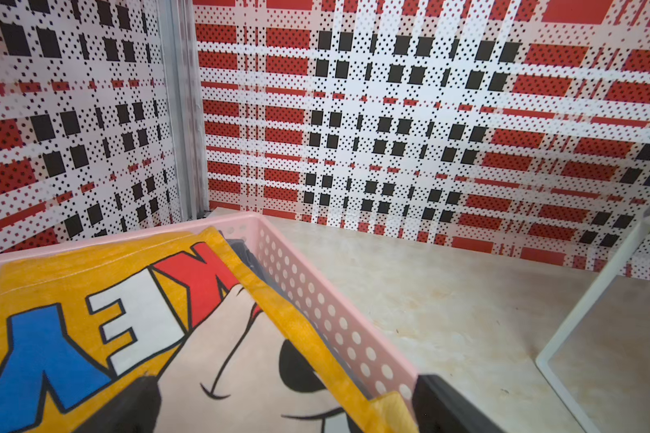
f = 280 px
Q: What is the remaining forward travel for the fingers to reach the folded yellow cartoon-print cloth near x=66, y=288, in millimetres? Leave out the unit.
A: 95
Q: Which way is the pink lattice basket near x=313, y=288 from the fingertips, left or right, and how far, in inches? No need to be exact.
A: 1 to the right
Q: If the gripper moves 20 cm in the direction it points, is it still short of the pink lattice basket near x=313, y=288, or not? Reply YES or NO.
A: NO
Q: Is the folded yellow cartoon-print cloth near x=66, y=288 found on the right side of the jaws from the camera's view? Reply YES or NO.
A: NO
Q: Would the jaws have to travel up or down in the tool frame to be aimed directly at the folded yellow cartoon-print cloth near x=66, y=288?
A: down
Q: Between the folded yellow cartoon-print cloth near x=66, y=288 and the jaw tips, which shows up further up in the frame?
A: the folded yellow cartoon-print cloth near x=66, y=288
